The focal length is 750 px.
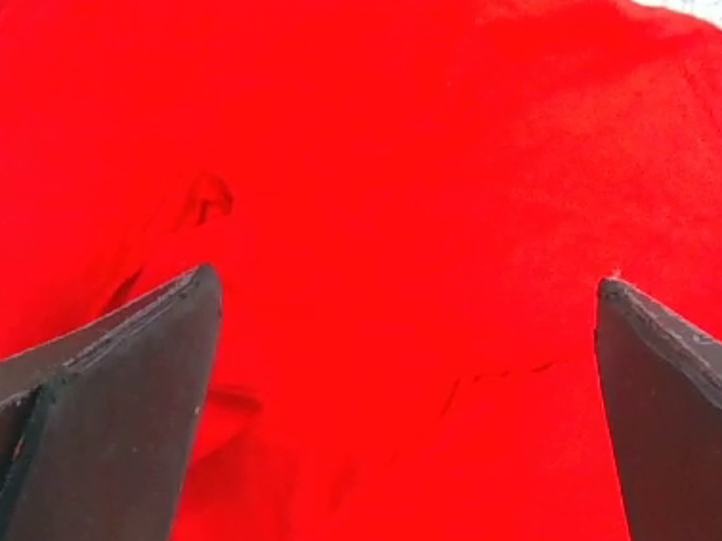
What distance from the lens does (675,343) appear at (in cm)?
10.4

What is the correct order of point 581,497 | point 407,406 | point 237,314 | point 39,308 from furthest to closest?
point 581,497, point 407,406, point 237,314, point 39,308

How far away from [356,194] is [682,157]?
214mm

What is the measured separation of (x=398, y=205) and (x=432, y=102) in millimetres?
48

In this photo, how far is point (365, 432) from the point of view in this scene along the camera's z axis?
0.985 ft

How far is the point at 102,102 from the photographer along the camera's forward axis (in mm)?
256

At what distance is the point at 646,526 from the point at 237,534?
0.624ft

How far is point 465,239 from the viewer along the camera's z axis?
1.069 ft

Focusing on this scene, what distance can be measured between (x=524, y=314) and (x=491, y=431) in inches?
2.14

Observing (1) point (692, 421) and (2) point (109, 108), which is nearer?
(1) point (692, 421)

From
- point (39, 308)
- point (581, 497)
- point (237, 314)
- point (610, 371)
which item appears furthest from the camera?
point (581, 497)

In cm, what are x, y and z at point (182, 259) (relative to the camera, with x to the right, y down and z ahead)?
(-6.1, -0.4, 26.8)

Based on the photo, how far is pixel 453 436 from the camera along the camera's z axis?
1.055 ft

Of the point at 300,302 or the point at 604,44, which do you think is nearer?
the point at 300,302

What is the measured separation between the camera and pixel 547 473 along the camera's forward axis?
13.68 inches

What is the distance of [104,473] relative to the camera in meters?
0.106

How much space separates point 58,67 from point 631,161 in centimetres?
27.6

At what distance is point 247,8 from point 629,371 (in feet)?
0.695

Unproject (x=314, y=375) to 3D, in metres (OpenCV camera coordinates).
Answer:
(-0.017, 0.039, 0.290)

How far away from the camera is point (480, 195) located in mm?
330

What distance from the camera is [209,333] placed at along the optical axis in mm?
149

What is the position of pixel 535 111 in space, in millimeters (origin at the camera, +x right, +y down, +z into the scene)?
(84, -76, 347)

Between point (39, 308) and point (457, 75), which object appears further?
point (457, 75)
